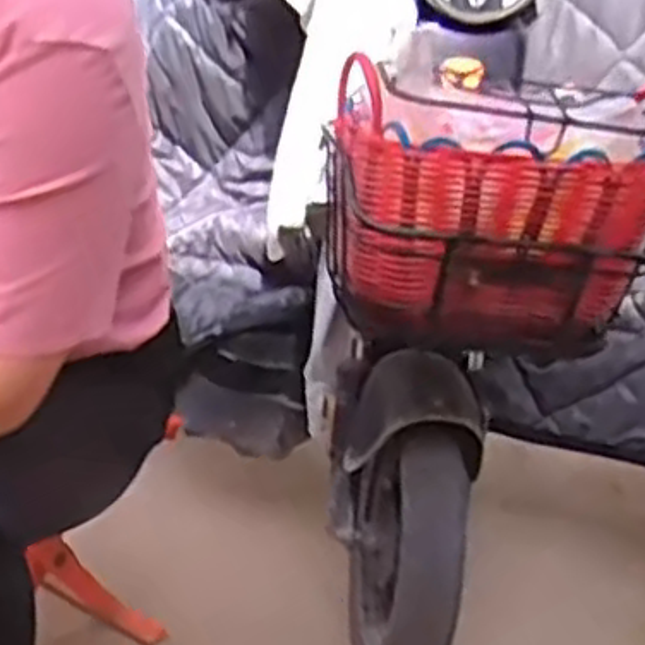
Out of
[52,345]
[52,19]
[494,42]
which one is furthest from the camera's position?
[494,42]

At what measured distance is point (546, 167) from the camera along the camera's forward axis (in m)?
0.847

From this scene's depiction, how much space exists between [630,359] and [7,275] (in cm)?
98.5

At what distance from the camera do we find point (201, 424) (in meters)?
1.404

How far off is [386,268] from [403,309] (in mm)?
42

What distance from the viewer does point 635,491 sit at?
5.742 ft

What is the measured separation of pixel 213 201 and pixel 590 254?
761 millimetres

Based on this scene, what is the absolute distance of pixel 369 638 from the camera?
1197mm

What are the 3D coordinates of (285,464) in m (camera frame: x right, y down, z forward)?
(-0.053, 0.203, 1.428)

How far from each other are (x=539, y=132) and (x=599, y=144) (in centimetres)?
4.9

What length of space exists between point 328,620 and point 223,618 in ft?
0.493

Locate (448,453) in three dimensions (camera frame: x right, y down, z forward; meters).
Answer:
(0.132, 0.140, 1.077)

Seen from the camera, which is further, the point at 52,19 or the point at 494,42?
the point at 494,42

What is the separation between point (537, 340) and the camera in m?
0.956

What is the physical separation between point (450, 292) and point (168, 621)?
727mm

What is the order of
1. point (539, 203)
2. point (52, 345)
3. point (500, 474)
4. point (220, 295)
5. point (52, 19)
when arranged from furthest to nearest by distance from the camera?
point (500, 474) > point (220, 295) > point (539, 203) > point (52, 345) > point (52, 19)

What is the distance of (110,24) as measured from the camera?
65.8cm

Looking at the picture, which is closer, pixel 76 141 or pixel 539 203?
pixel 76 141

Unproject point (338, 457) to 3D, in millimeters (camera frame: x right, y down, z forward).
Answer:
(19, 162, 1207)

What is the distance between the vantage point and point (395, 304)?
950 mm

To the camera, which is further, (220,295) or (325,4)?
(220,295)

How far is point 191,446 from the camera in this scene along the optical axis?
1.418 metres

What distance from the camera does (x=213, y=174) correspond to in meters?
1.536
